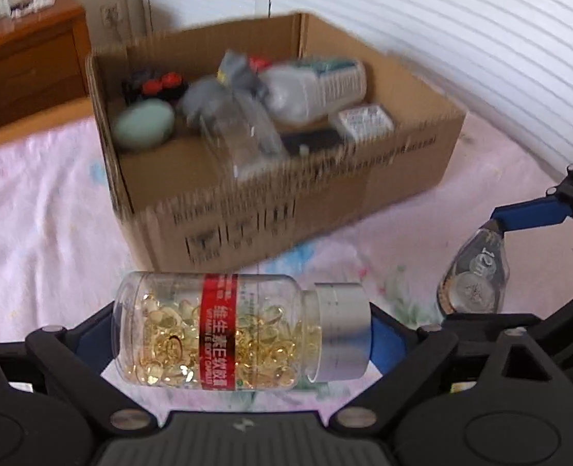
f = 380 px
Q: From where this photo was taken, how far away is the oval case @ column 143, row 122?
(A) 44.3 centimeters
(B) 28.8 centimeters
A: (B) 28.8 centimeters
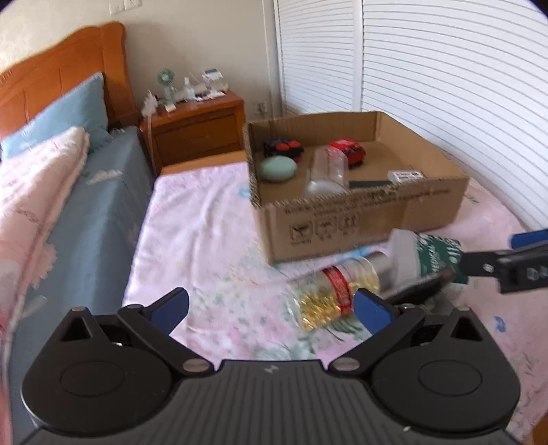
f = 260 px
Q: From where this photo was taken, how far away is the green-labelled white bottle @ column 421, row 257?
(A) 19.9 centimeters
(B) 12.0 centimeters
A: (A) 19.9 centimeters
